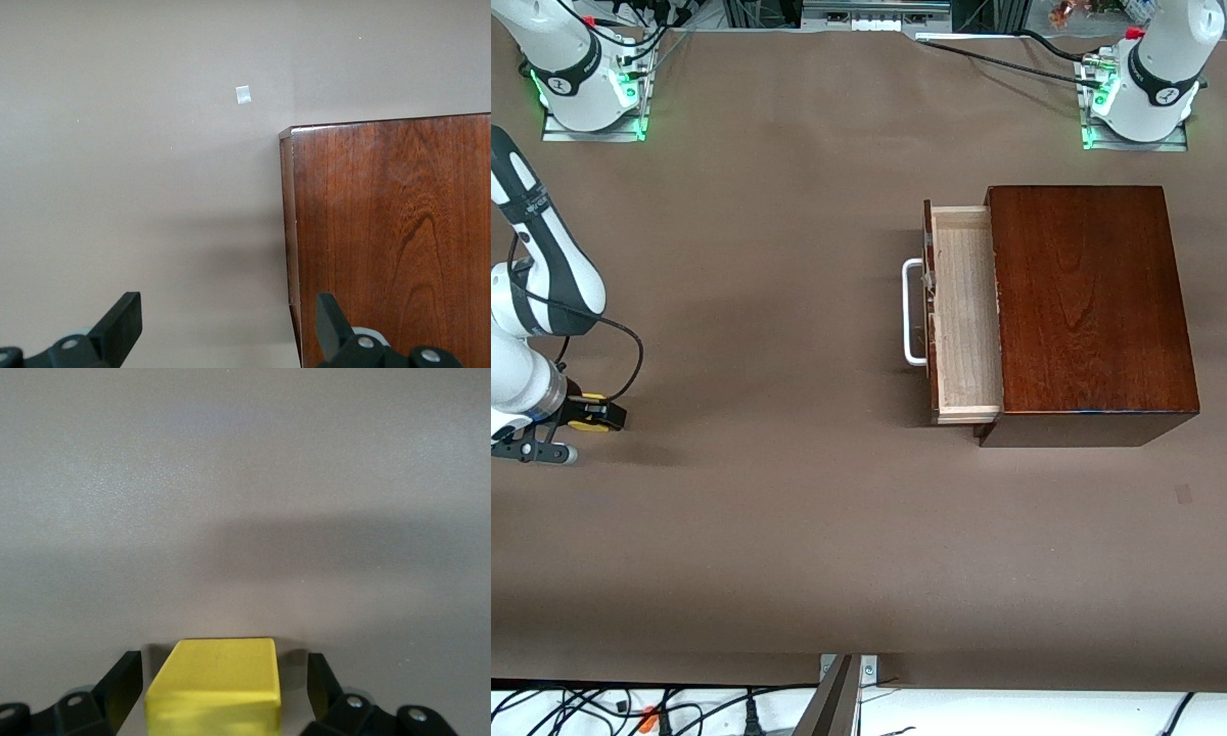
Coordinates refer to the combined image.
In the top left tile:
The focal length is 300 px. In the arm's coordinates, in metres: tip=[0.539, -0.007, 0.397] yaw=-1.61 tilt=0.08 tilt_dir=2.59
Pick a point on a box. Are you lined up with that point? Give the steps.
Box: pixel (391, 230)
Going straight down, the gripper lands at: (251, 186)
Offset right in the image ≈ 0.176 m
Offset up in the image ≈ -0.023 m
Image right, in the arm's axes = (cos(yaw), sin(yaw)) = (cos(-1.61), sin(-1.61)) = (-0.039, -0.999)
Image up, in the arm's axes = (-sin(yaw), cos(yaw)) = (0.999, -0.039)
Move = offset right × image right + offset up × image up = 0.176 × (-0.039, -0.999) + (-0.023) × (0.999, -0.039) = (-0.030, -0.175) m
Target = tip + move = (0.539, -0.007) + (-0.030, -0.175) = (0.509, -0.182) m
Length of the move = √((-0.030)² + (-0.175)²) = 0.178 m
Lined up (within 0.02 m)? 0.178 ≥ 0.02, so no
